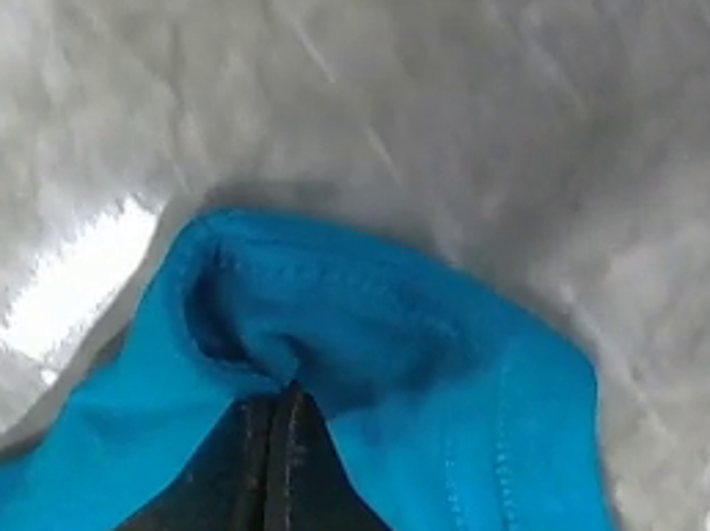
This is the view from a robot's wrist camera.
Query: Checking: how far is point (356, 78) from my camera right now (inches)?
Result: around 4.9 in
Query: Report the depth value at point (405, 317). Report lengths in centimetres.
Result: around 14.4 cm
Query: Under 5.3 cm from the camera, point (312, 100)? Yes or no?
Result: no
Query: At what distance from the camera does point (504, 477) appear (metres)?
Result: around 0.163 m
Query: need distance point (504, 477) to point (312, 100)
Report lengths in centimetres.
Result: around 6.9 cm
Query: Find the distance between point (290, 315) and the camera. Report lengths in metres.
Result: around 0.144 m
